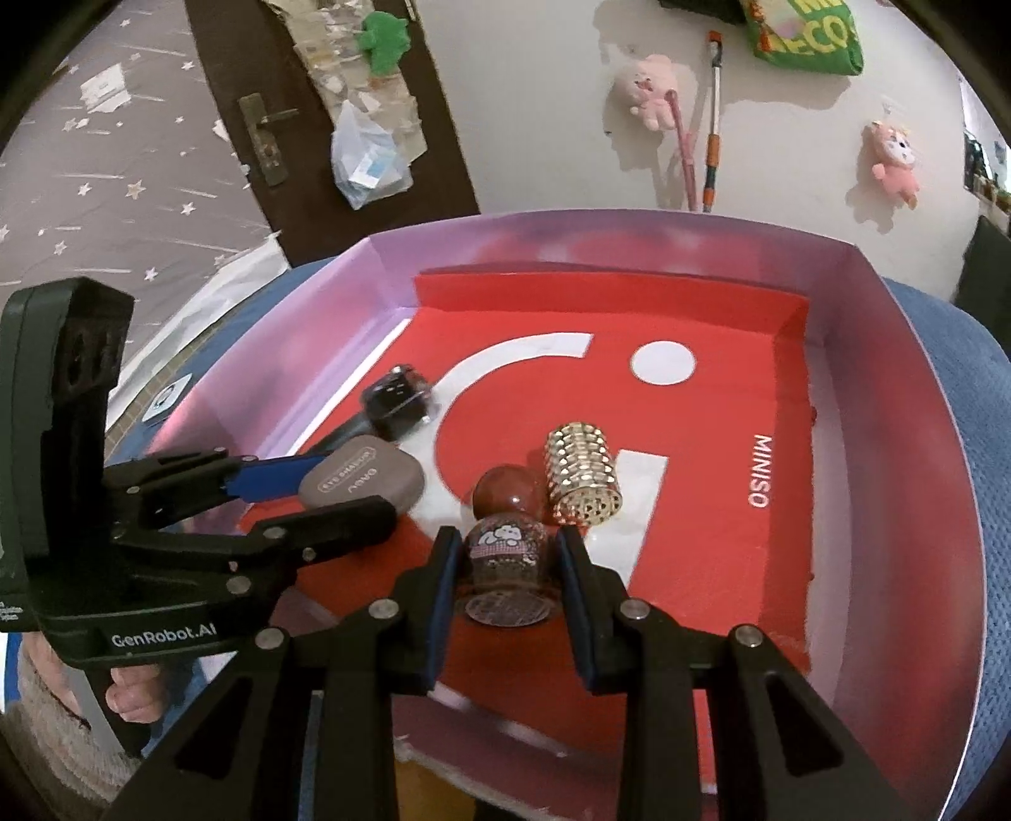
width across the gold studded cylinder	0.9in.
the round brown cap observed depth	4.8in.
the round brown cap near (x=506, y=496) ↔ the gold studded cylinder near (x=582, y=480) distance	1.0in.
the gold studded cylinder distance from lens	4.8in.
